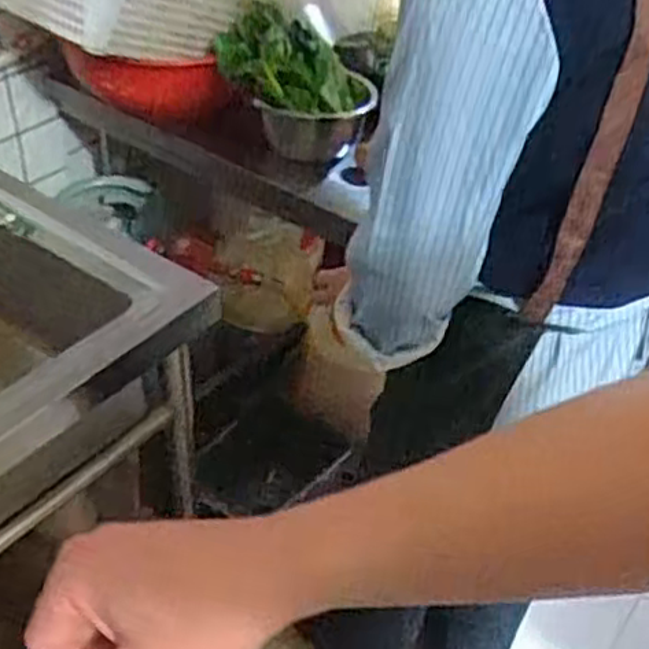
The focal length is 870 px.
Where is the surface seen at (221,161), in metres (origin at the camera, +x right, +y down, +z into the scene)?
(-0.170, -0.259, 1.477)

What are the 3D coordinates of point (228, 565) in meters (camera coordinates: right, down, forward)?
(-0.041, 0.104, 0.358)

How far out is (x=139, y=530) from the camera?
0.38m

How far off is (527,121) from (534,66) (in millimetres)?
44

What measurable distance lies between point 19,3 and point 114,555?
104.4 centimetres

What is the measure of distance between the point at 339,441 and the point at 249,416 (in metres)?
0.18

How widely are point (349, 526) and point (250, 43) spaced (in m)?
1.07

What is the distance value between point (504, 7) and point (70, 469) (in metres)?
0.80

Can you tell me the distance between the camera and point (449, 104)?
0.67 meters

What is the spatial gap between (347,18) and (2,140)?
61.6 centimetres

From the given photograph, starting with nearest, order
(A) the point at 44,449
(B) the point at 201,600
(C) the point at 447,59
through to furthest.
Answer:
(B) the point at 201,600 < (C) the point at 447,59 < (A) the point at 44,449

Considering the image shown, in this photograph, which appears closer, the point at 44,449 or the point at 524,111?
the point at 524,111

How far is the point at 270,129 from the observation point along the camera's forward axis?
1.37m

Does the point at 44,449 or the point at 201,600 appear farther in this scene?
the point at 44,449

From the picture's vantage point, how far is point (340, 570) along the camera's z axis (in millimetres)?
354

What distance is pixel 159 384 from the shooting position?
1.17 metres

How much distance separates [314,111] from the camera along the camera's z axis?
4.349ft

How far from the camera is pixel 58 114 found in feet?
5.13

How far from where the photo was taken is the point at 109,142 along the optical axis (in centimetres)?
161.4

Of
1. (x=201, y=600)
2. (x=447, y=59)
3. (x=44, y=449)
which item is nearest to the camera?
(x=201, y=600)

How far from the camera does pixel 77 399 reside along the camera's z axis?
3.618 ft

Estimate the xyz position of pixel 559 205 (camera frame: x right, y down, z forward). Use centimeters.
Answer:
(20.7, -10.1, 78.6)
